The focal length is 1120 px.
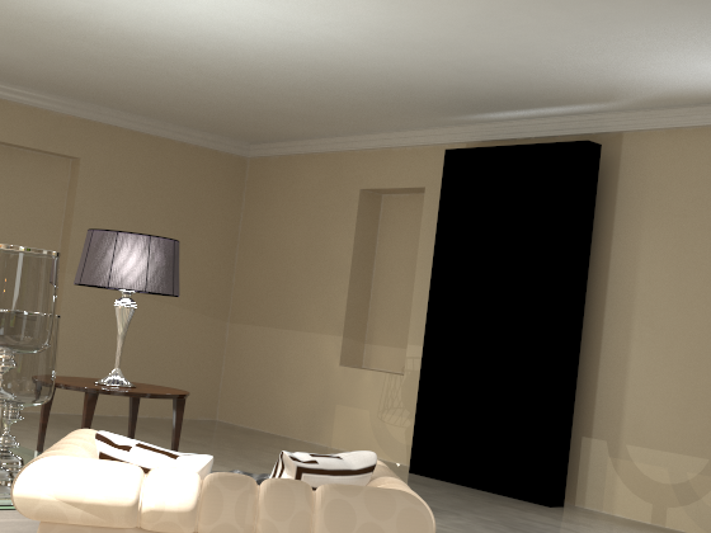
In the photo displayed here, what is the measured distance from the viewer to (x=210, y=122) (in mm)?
8786

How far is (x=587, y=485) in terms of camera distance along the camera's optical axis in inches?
260

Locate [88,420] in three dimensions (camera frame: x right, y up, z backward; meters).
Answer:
(-1.13, -0.65, -4.76)

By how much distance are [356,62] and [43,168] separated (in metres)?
3.29

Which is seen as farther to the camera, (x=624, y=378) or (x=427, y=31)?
(x=624, y=378)

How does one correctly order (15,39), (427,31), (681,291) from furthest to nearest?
1. (15,39)
2. (681,291)
3. (427,31)

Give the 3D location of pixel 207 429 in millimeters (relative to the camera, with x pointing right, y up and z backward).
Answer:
(-1132, -1249, -8618)

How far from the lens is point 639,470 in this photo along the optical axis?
6341 mm

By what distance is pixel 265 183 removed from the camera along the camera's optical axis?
9375mm

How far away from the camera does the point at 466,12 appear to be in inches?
200

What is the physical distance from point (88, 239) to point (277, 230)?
13.8 feet

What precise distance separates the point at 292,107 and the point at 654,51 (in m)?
3.06

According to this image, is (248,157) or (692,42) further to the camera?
(248,157)

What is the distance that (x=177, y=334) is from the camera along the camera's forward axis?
9.19m

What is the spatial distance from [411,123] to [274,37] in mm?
2095

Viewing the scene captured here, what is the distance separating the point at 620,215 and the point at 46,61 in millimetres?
3747

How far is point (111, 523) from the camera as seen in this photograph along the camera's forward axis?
224cm

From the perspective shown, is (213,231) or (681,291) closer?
(681,291)

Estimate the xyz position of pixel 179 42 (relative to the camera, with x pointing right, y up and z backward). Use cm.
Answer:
(-99, 126, -631)

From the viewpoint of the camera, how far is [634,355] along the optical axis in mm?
6460

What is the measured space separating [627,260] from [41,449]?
3.48 metres

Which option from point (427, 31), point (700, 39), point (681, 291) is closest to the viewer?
point (700, 39)

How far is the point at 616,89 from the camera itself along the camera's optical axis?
6.19 meters
